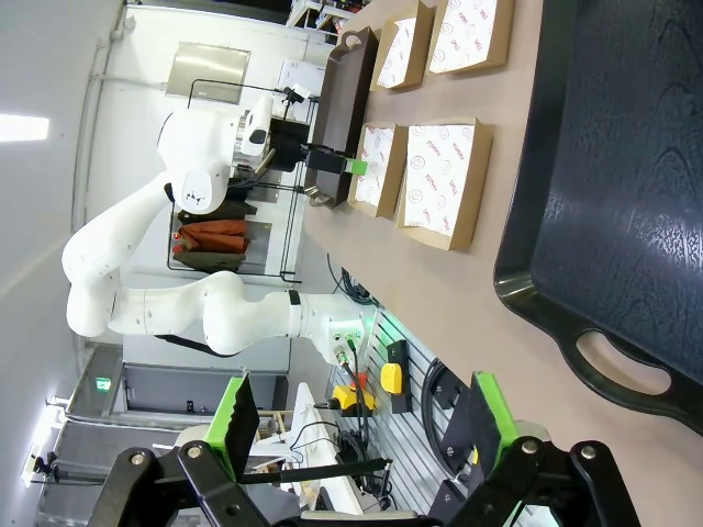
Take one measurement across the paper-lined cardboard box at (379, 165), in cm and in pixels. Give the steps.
Physical size ≈ 15.0 cm
Opposite edges: (369, 215), (388, 123)
Size in the image = √((388 - 369)² + (215 - 123)²) = 94 px
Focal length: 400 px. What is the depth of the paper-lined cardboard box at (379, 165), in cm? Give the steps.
Distance = focal length · physical size / size in the image = 400 · 15.0 / 94 = 63.8 cm
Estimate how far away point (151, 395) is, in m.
4.066
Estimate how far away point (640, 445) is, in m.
0.210
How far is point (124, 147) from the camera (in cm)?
356.7
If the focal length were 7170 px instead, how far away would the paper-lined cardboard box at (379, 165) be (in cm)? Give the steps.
Distance = focal length · physical size / size in the image = 7170 · 15.0 / 94 = 1144.1 cm
